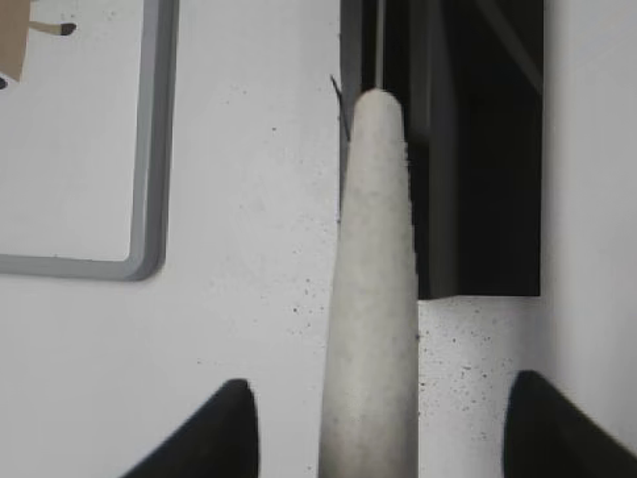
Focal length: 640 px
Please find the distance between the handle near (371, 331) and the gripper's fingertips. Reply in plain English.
The separation between the fingertips and the handle near (371, 331) measures 0.020 metres.
